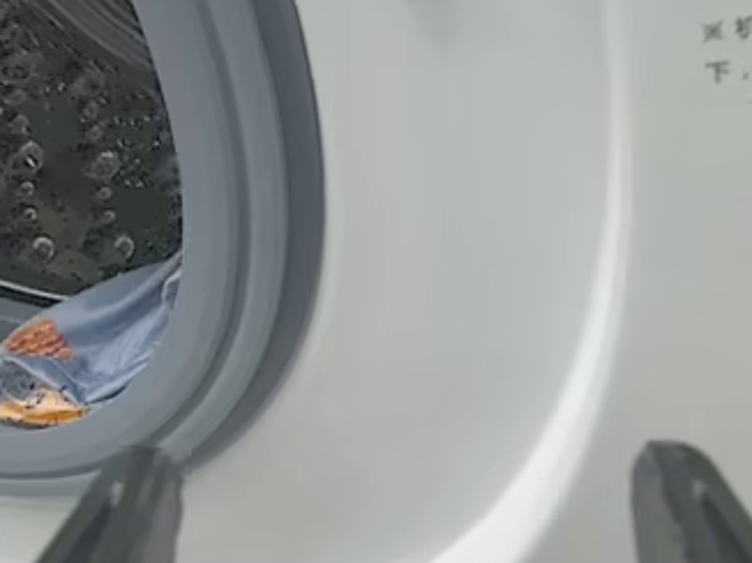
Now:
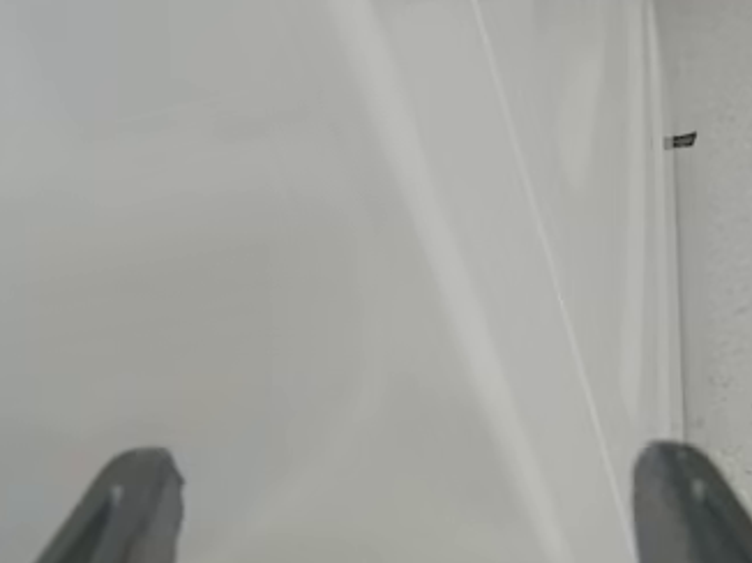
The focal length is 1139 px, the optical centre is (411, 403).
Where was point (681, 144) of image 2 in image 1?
out of view
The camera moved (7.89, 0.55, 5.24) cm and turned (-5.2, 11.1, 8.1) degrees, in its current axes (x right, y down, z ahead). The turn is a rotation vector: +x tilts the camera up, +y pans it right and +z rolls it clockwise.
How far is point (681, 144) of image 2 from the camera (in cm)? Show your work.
Match in image 1: out of view, so can't triangulate
Depth ≈ 77.4 cm
